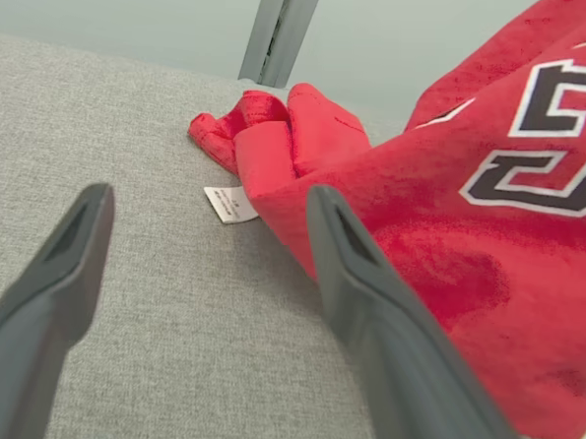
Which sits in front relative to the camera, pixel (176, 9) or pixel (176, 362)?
pixel (176, 362)
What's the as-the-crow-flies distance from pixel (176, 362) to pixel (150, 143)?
14.4 cm
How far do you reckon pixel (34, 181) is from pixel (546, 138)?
21.8 cm
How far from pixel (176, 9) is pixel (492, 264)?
56.7 cm
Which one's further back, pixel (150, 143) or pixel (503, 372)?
pixel (150, 143)
